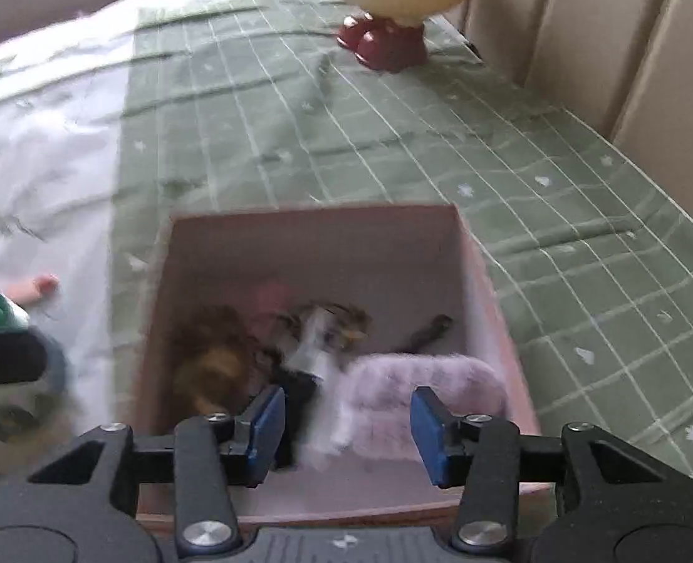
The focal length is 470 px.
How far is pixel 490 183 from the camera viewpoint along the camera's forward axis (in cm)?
42.2

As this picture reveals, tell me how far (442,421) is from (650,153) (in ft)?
1.449

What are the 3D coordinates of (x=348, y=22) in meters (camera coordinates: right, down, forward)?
(0.004, -0.418, 0.672)

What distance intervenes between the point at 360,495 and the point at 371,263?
15.9cm

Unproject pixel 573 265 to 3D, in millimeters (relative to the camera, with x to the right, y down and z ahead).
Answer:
(186, -13, 352)

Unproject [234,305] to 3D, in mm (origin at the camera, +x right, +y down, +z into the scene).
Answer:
(-76, 16, 311)

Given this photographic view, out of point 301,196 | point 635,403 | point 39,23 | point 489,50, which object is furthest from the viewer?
point 39,23

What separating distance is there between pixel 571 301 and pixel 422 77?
39.7 cm

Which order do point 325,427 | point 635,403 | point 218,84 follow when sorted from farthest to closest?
point 218,84 > point 635,403 > point 325,427

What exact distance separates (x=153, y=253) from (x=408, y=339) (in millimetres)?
209

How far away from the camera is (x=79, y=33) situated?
786 millimetres

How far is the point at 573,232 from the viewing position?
1.241 feet

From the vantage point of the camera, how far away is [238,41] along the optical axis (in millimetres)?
666

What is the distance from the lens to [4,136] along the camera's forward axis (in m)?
0.492

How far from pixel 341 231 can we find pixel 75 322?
205 mm

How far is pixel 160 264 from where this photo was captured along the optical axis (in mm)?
259

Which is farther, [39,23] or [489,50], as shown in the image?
[39,23]

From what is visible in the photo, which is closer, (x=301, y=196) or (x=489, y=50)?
(x=301, y=196)

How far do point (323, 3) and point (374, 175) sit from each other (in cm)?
62.5

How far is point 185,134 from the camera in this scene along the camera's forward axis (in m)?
0.469

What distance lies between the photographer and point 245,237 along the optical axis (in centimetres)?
29.8

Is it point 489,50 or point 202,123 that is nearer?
point 202,123

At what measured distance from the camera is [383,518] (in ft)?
0.566
